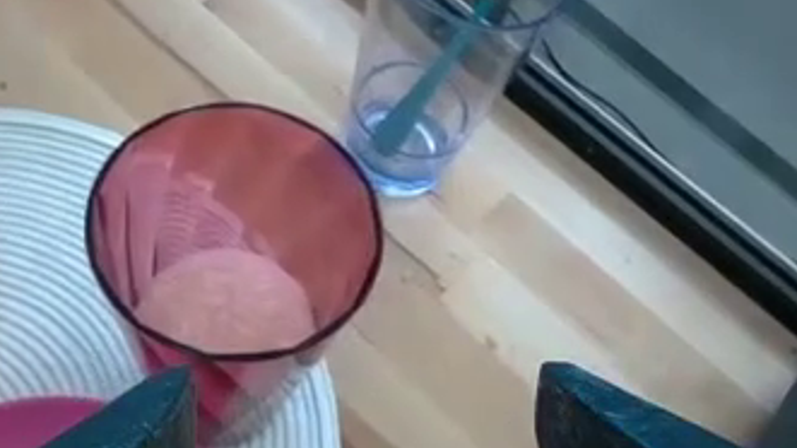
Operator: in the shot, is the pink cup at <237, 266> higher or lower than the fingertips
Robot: The pink cup at <237, 266> is higher in the shot.
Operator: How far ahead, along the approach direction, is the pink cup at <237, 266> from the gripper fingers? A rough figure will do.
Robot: 22 cm more.
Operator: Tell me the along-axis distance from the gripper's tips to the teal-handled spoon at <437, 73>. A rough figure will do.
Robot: Estimated 26 cm.
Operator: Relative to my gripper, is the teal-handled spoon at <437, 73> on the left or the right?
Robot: I'd say right.
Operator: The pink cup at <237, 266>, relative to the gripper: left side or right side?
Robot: Left.
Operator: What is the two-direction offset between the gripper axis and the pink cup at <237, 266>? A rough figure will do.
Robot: Shift 4 cm left and 6 cm down.
